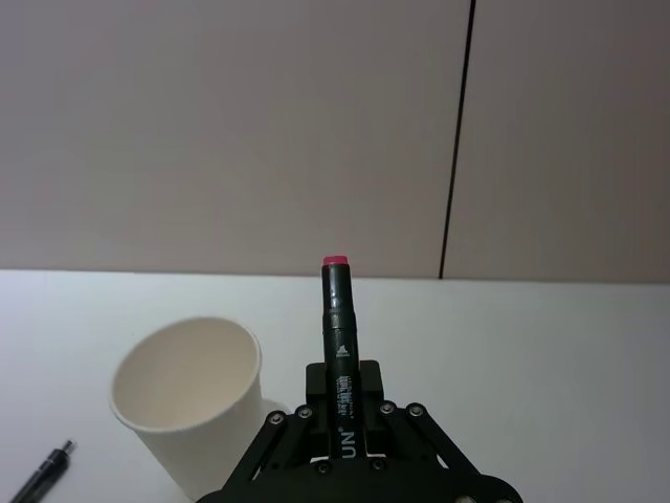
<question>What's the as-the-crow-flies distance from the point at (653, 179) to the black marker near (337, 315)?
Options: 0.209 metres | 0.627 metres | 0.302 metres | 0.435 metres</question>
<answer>0.435 metres</answer>
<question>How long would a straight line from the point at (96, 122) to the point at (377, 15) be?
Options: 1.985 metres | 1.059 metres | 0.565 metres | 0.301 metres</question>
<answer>0.301 metres</answer>
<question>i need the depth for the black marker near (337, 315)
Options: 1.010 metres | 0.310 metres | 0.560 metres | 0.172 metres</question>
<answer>0.172 metres</answer>
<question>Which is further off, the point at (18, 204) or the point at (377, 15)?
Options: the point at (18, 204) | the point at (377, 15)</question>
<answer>the point at (18, 204)</answer>
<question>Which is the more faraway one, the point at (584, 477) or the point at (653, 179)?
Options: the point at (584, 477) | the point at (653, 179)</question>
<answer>the point at (653, 179)</answer>
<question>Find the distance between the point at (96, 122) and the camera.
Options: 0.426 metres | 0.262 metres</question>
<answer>0.426 metres</answer>
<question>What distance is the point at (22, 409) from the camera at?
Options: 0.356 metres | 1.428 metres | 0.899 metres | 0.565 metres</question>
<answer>0.356 metres</answer>
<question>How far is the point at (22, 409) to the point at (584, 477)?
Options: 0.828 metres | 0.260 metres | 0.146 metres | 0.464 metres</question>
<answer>0.464 metres</answer>
